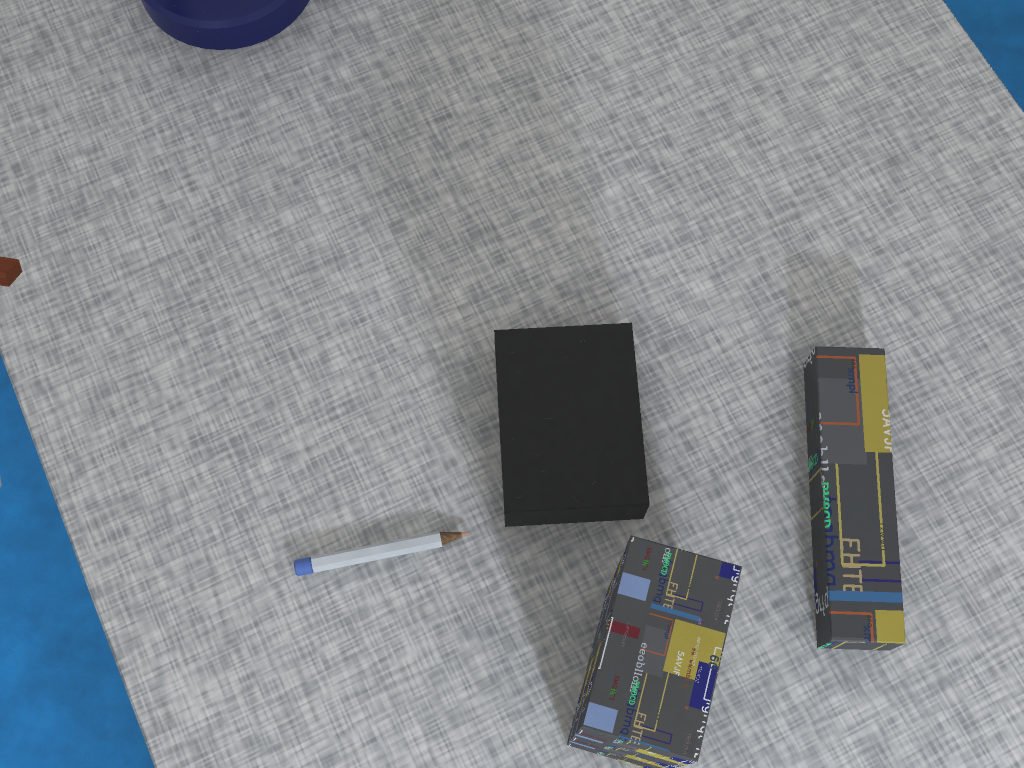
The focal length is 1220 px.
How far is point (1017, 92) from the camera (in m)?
1.847
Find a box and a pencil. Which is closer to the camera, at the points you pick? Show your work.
Box: pixel (655, 656), depth ≈ 61.9 cm
Pencil: pixel (374, 552), depth ≈ 80.2 cm
Depths: 61.9 < 80.2
Closer: box
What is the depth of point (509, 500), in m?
0.781
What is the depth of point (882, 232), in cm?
89.0
